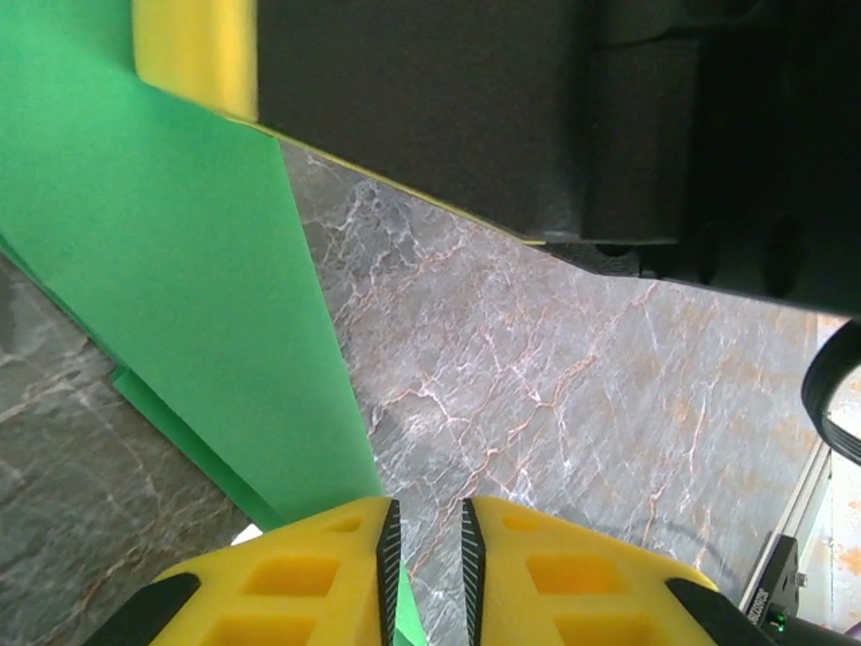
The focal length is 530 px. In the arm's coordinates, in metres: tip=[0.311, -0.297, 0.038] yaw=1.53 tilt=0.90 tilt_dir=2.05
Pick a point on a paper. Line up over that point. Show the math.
Paper: at (160, 271)
Going straight down, the gripper lands at: (348, 488)
Error right in the picture ≈ -0.035 m
Error up in the picture ≈ 0.044 m
Picture right, in the arm's axes = (cos(yaw), sin(yaw)) = (cos(1.53), sin(1.53)) = (0.041, 0.999)
Picture up, in the arm's axes = (-sin(yaw), cos(yaw)) = (-0.999, 0.041)
Move = error right * picture right + error up * picture up = -0.035 * (0.041, 0.999) + 0.044 * (-0.999, 0.041) = (-0.045, -0.033) m
Goal = tip + move = (0.311, -0.297) + (-0.045, -0.033) = (0.266, -0.330) m
Distance to move = sqrt((-0.045)^2 + (-0.033)^2) = 0.056 m
Already lined up (within 0.02 m)? 0.056 >= 0.02, so no
